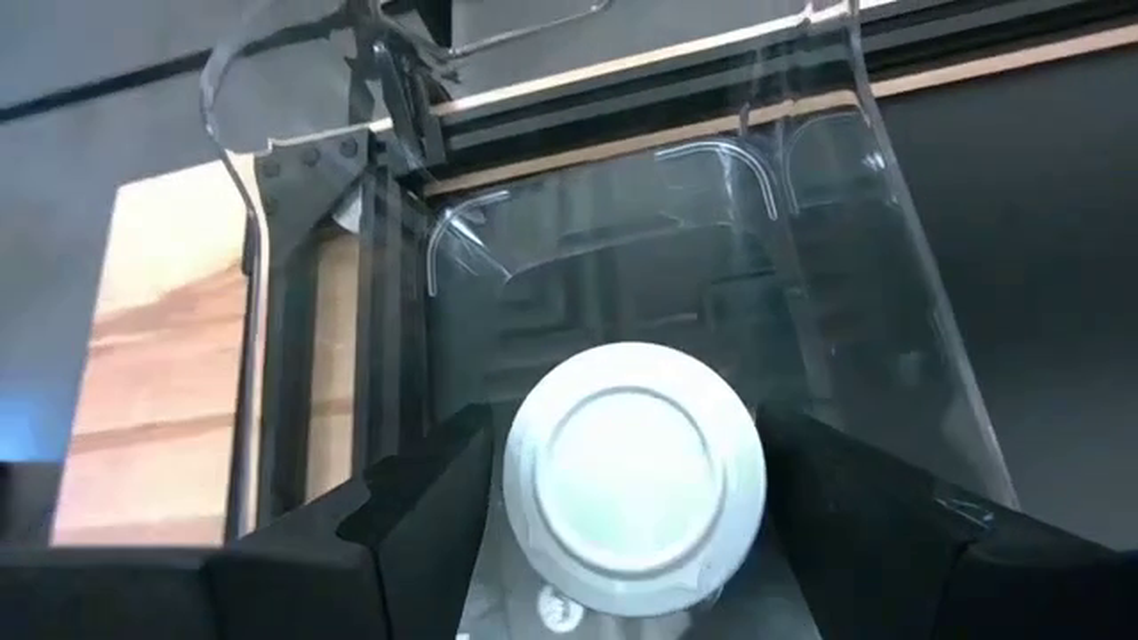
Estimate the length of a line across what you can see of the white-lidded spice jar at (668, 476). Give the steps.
True size: about 3.9 cm
Edges: (504, 490), (765, 468)
Size in the image = sqrt((765 - 504)^2 + (490 - 468)^2) = 262 px
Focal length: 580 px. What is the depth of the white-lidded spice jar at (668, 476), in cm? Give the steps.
Depth = focal length * true size / size in the image = 580 * 3.9 / 262 = 8.6 cm
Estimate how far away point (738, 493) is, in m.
0.083
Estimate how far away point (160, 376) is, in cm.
27.6
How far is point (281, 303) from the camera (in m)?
0.253
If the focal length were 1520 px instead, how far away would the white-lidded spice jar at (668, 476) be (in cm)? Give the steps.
Depth = focal length * true size / size in the image = 1520 * 3.9 / 262 = 22.6 cm
